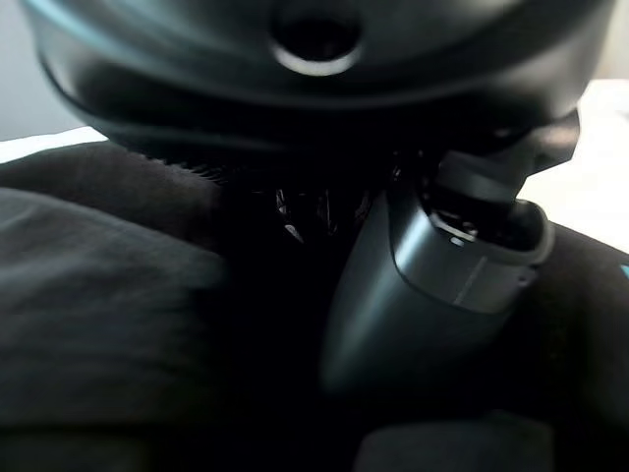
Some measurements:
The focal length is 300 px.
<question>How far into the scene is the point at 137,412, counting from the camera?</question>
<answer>approximately 0.079 m</answer>
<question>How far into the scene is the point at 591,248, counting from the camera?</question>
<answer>approximately 0.105 m</answer>
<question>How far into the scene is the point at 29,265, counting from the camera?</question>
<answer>approximately 0.115 m</answer>
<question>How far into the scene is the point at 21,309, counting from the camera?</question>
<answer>approximately 0.106 m</answer>
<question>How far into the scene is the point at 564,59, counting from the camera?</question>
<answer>approximately 0.048 m</answer>
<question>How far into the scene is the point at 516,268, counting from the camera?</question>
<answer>approximately 0.067 m</answer>
